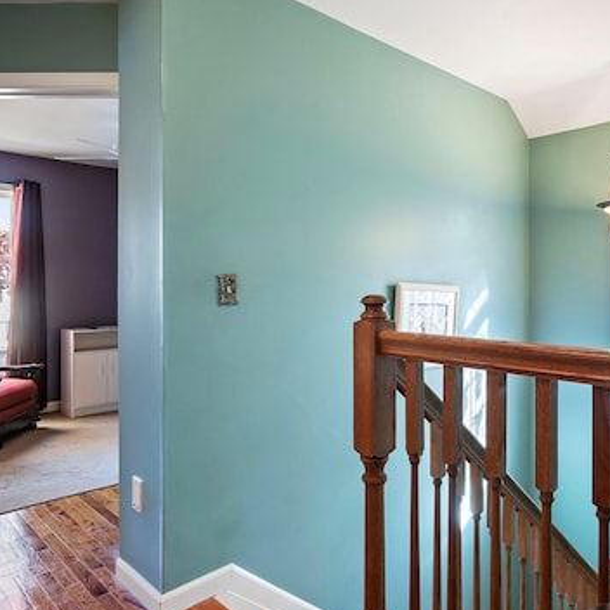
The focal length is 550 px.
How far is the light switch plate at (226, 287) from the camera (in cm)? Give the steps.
Edges: (226, 272), (228, 306)
Physical size ≈ 13.5 cm
Size in the image = √((228 − 226)² + (306 − 272)²) = 34 px
Depth = focal length × physical size / size in the image = 550 × 13.5 / 34 = 218.4 cm
